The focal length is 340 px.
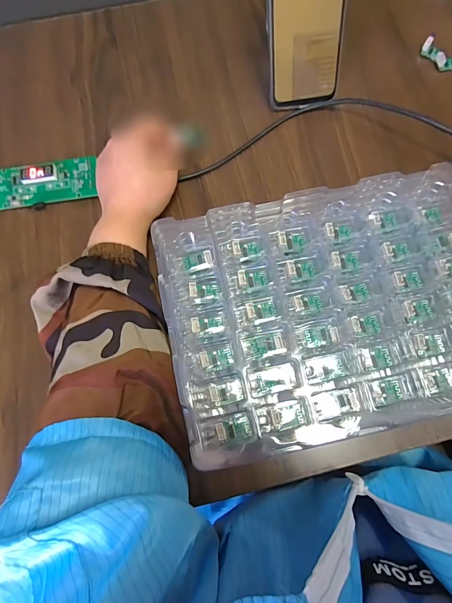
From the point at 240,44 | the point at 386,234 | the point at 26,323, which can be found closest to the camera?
the point at 386,234

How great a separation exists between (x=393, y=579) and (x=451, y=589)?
30mm

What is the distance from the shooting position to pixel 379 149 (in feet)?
1.277

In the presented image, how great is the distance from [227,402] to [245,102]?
0.346m

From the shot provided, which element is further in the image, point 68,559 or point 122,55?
point 122,55

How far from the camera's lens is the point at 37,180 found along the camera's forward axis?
38.7cm

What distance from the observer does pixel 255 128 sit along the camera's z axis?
0.409 metres

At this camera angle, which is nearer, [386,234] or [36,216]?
[386,234]

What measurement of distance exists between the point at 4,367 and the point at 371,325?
0.341 meters

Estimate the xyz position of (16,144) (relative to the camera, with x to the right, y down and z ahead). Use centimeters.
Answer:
(-22.9, -16.9, 41.4)

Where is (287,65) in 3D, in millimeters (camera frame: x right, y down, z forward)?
(67, -244, 384)

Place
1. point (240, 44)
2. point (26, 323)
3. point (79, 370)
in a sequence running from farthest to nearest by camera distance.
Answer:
1. point (240, 44)
2. point (26, 323)
3. point (79, 370)

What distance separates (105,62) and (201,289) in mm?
330

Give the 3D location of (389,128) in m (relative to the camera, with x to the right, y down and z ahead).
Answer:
(0.186, -0.192, 0.397)

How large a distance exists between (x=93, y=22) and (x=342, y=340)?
0.491 m

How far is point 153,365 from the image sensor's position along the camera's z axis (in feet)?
0.918

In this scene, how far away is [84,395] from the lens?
0.830 ft

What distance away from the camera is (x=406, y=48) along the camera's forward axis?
1.418 feet

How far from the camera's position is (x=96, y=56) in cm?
45.2

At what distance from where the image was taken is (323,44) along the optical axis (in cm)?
37.5

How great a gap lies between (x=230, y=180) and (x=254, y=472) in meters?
0.301

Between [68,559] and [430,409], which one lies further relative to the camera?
[430,409]

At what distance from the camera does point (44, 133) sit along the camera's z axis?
1.366 ft
